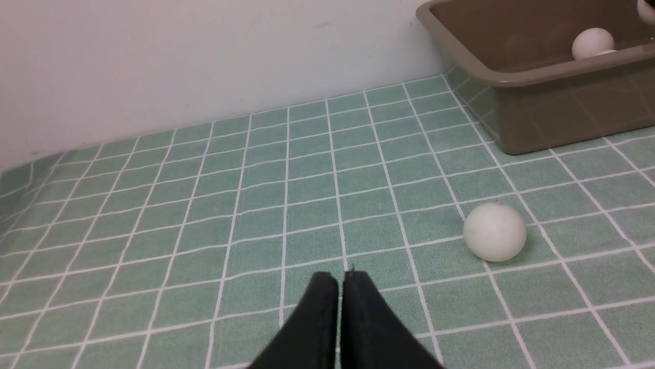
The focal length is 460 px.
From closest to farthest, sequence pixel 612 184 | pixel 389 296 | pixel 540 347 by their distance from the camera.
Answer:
pixel 540 347, pixel 389 296, pixel 612 184

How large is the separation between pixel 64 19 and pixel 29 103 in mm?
115

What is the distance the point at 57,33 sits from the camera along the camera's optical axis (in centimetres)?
48.9

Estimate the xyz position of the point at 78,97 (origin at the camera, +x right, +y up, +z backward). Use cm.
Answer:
(-28.7, 10.7, -53.2)

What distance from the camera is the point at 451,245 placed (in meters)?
0.333

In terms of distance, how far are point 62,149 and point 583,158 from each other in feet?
1.863

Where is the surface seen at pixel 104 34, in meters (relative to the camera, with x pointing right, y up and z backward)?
(-0.239, 0.166, -0.494)

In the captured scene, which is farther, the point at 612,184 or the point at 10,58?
the point at 10,58

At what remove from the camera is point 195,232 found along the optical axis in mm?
397

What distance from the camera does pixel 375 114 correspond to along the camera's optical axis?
1.663 ft

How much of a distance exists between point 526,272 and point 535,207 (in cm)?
6.7

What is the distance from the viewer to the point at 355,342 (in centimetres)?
8.4

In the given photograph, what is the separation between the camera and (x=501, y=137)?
0.396 metres

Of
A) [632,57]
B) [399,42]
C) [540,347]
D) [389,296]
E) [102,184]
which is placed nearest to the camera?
[540,347]

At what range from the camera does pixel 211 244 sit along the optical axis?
1.251 feet

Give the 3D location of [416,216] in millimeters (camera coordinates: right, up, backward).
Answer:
(69, -21, -364)

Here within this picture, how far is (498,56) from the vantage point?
0.521 m

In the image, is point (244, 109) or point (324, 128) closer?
point (324, 128)

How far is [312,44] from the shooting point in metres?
0.519

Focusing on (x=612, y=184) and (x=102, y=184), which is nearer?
(x=612, y=184)

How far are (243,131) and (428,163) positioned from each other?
8.72 inches

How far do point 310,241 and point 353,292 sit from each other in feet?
0.870

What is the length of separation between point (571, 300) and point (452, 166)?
0.158 metres
